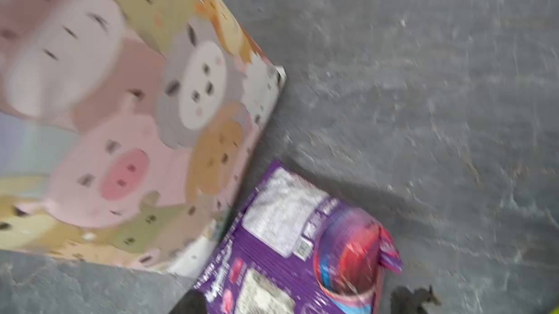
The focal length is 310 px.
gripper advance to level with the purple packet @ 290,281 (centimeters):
8
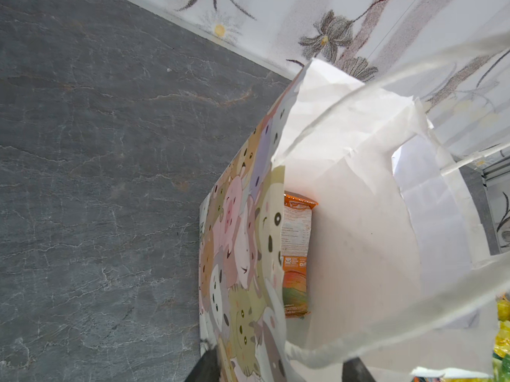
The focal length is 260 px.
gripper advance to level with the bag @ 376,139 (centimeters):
18
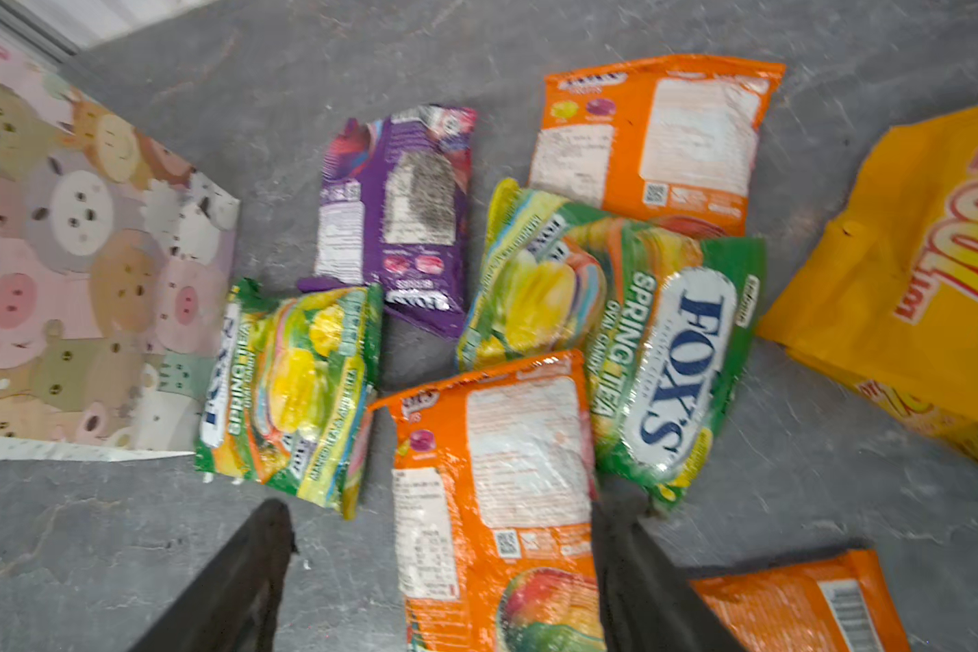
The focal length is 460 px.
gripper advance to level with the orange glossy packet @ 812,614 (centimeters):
5
